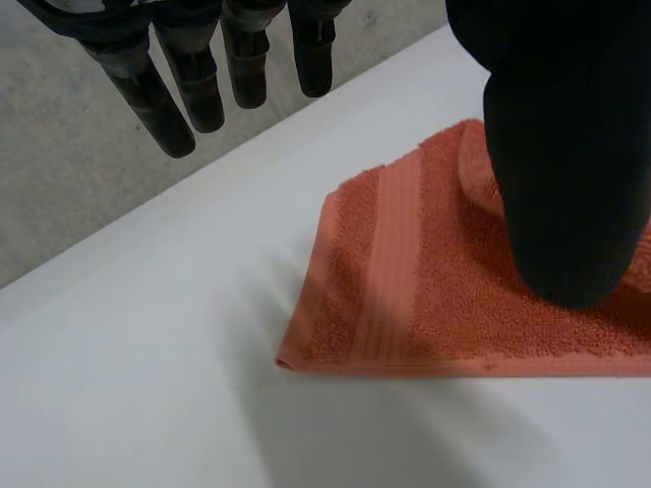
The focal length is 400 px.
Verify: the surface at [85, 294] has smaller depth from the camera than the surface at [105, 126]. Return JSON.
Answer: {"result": true}
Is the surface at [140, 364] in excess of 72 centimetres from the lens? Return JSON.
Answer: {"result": false}
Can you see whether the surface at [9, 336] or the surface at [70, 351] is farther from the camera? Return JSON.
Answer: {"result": "surface at [9, 336]"}
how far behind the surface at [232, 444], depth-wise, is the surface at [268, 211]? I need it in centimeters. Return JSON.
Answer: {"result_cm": 20.0}
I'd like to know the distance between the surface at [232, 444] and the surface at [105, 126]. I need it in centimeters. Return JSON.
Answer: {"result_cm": 51.5}
